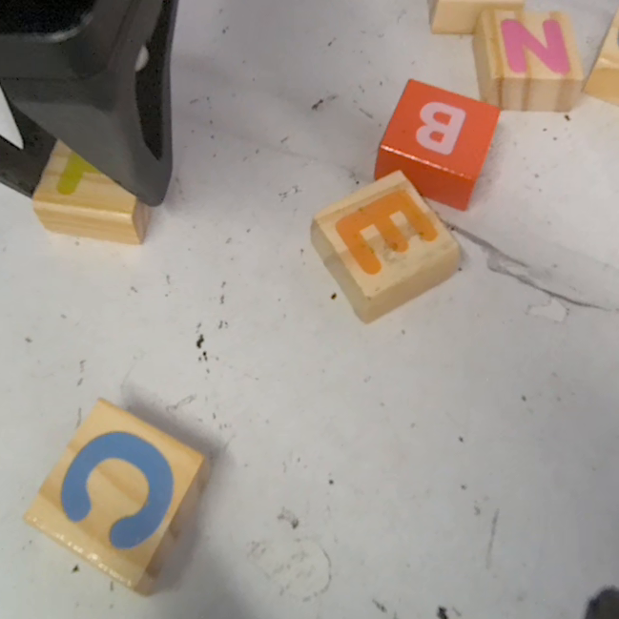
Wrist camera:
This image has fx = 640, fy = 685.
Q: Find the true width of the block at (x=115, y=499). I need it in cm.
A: Approximately 3.1 cm.
